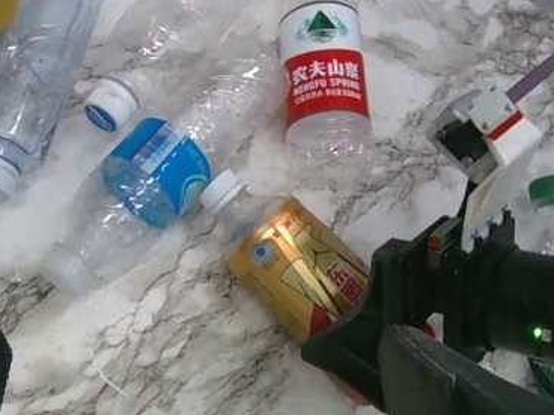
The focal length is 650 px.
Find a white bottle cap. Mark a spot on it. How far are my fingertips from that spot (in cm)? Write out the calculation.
Where the fingertips would meet: at (192, 340), depth: about 14.9 cm
White bottle cap: at (109, 101), depth: about 42.2 cm
Ahead = object depth - fingertip depth = 42.2 - 14.9 = 27.3 cm
Right of the fingertips: about -6.7 cm
Down from the fingertips: about -12.1 cm
Distance = sqrt(ahead^2 + right^2 + down^2) = sqrt(27.3^2 + (-6.7)^2 + (-12.1)^2) = 30.6 cm
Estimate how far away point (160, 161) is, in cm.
40.1
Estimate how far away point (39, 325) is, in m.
0.41
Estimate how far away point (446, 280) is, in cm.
33.9
